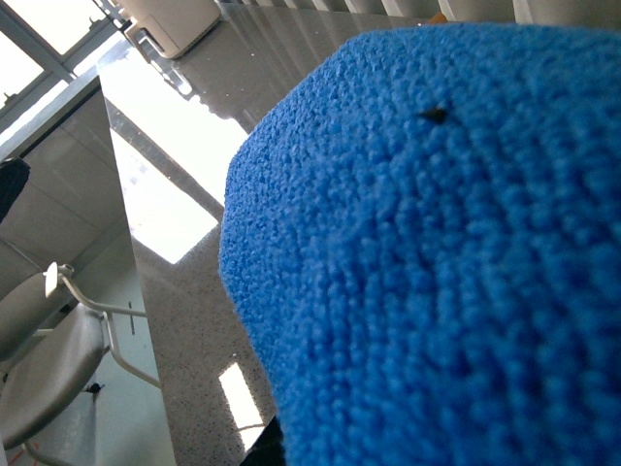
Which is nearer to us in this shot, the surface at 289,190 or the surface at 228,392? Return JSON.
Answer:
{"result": "surface at 289,190"}
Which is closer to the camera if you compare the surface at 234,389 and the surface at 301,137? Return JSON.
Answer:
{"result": "surface at 301,137"}
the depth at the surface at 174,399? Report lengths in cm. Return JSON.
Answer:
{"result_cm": 44.4}
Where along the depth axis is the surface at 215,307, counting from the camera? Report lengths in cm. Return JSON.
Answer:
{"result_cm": 50.4}
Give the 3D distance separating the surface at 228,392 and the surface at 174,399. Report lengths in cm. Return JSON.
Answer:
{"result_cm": 8.0}
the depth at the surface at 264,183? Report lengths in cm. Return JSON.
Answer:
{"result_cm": 8.3}
